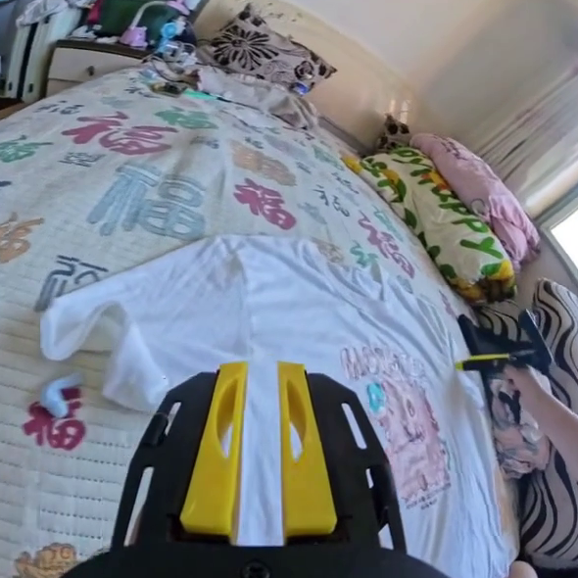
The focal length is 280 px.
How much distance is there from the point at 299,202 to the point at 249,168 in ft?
0.40

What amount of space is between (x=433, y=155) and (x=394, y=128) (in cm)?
38.5

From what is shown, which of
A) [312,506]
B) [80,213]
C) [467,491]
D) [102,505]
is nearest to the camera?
[312,506]

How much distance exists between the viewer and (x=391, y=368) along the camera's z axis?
37.0 cm

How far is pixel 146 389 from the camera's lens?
0.529 feet

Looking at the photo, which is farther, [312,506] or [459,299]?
[459,299]

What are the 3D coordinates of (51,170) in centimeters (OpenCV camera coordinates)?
(-29.6, -17.7, 26.4)

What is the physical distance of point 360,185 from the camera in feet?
3.34

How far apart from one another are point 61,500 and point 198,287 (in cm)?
22.1

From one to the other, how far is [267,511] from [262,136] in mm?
878

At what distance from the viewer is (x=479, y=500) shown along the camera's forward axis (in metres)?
0.33

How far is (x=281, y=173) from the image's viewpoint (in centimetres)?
62.5

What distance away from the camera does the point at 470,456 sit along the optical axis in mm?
385

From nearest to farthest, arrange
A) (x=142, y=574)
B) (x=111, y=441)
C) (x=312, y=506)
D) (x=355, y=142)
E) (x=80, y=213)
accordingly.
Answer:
(x=142, y=574) → (x=312, y=506) → (x=111, y=441) → (x=80, y=213) → (x=355, y=142)

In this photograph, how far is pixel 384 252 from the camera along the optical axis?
662 millimetres

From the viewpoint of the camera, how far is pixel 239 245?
350 mm

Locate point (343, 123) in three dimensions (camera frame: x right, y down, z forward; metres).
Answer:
(0.347, -1.044, 1.595)

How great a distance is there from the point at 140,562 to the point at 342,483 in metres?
0.05

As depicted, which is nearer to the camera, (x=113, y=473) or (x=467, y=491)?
(x=113, y=473)

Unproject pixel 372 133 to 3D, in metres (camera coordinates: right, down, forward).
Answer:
(0.542, -1.020, 1.644)

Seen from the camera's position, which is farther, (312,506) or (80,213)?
(80,213)

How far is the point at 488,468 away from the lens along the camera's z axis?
0.41m

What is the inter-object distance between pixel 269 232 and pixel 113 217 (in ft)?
0.74
